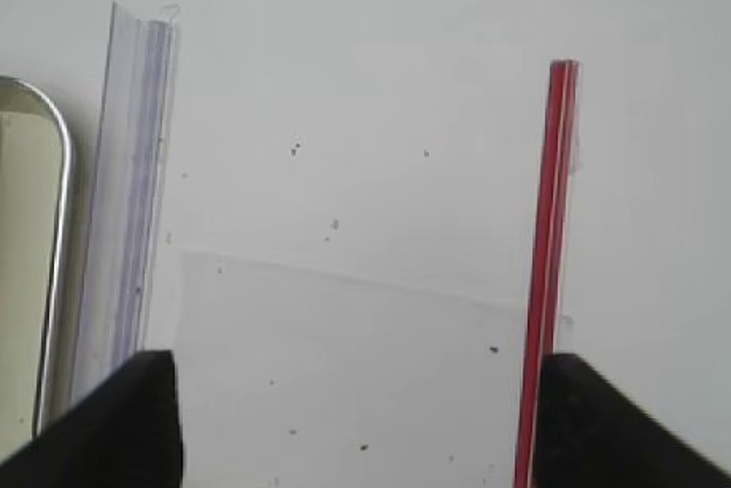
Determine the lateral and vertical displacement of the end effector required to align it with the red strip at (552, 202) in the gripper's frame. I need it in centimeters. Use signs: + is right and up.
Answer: [7.6, -3.9]
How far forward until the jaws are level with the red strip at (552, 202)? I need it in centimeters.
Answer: 18.3
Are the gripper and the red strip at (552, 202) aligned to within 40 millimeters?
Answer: no
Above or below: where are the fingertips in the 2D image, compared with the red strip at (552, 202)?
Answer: below
